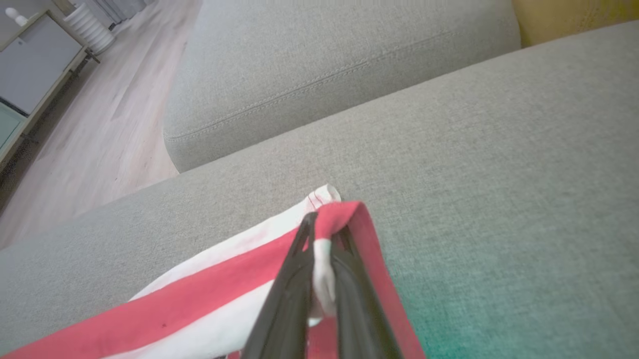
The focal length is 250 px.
pixel [535, 88] observed depth (meters): 0.164
greater camera distance (pixel [178, 113], pixel [355, 183]): pixel [178, 113]
pixel [303, 171] / pixel [445, 193] distance (meters): 0.098
